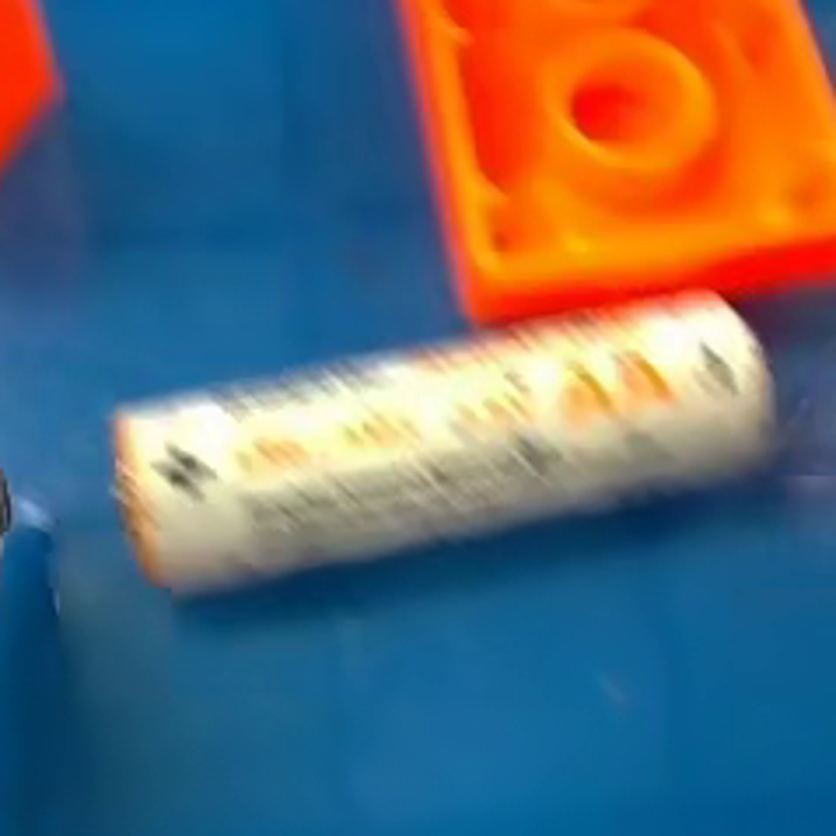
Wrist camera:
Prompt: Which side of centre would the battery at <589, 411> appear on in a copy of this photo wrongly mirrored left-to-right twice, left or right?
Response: right

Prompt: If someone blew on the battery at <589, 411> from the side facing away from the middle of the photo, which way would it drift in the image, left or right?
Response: left

